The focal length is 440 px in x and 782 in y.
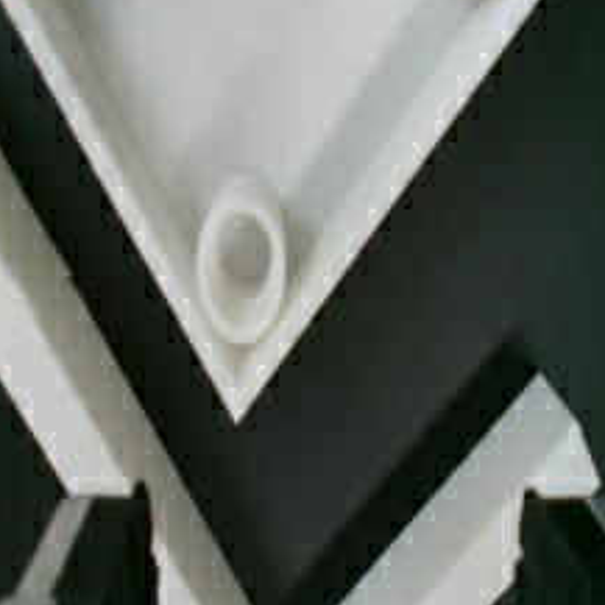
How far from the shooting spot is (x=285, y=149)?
184 millimetres

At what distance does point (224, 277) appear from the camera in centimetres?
18.4

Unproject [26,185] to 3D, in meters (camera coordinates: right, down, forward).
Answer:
(-0.115, -0.027, 0.184)

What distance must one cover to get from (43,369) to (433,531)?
6.66 inches

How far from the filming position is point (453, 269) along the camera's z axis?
195 mm

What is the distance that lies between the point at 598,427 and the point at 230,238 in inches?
7.14

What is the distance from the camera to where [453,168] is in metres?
0.188

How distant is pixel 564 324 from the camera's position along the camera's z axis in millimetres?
202

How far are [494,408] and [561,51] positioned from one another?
0.301 feet

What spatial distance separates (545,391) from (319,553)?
0.113 m

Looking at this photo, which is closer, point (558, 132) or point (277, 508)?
point (558, 132)

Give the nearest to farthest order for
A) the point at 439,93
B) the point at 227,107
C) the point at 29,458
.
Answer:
the point at 439,93
the point at 227,107
the point at 29,458

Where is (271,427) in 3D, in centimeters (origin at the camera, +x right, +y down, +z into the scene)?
(-1.4, 3.3, 20.6)

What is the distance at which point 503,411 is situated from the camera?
20.8cm

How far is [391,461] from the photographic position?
211 mm

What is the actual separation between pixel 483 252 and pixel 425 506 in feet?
0.241

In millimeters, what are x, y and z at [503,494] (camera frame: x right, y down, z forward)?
(86, 46, 189)

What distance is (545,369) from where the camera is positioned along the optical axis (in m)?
0.205

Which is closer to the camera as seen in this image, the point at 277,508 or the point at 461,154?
the point at 461,154

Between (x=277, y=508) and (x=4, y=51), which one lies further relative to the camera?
(x=277, y=508)

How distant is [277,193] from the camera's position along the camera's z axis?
18.7cm

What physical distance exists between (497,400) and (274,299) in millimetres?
113

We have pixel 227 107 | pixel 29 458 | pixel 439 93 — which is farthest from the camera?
pixel 29 458
